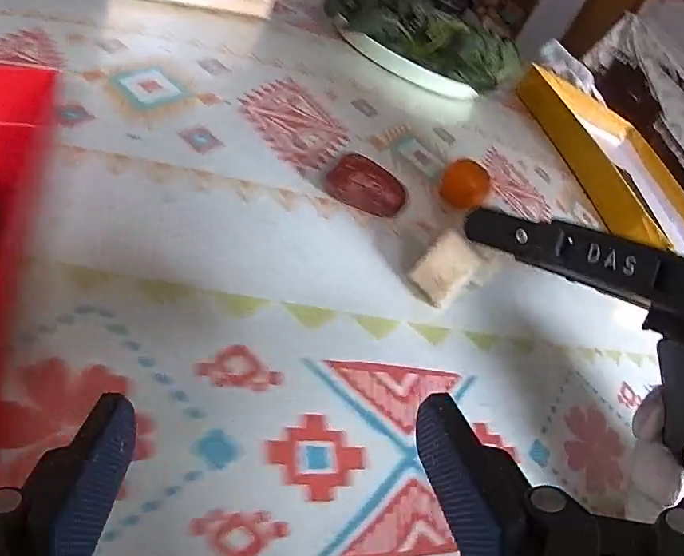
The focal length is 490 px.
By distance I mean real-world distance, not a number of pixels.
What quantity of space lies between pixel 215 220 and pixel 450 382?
0.128m

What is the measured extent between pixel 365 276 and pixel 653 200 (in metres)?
0.529

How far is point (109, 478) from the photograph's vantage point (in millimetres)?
85

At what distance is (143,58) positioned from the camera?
10.76 inches

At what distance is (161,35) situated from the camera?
30.1 cm

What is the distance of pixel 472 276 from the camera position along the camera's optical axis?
0.812 feet

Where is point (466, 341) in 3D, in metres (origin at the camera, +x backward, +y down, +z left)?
(-0.233, 0.031, -0.061)

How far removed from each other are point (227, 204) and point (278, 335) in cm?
7.1

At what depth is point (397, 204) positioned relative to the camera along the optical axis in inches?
9.88

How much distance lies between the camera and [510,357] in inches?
9.46

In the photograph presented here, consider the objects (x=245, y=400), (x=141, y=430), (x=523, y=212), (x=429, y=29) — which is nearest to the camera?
(x=141, y=430)

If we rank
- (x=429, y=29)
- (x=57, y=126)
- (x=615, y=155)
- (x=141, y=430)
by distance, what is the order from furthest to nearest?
(x=615, y=155)
(x=429, y=29)
(x=57, y=126)
(x=141, y=430)

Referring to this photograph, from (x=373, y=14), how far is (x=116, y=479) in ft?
1.356

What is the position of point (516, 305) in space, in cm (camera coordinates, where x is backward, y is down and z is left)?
(-27.0, 1.6, -10.1)

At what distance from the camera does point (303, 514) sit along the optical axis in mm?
148

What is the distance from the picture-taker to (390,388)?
19.6cm

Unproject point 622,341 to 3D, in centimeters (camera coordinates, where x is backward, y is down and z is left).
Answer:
(-30.4, 4.4, -19.9)

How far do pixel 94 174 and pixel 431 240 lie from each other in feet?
0.586

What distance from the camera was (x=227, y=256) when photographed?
202 mm

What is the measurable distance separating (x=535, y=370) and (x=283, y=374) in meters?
0.140

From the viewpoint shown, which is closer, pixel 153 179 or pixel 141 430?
pixel 141 430

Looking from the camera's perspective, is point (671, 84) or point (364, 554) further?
point (671, 84)

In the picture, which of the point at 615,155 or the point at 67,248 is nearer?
the point at 67,248
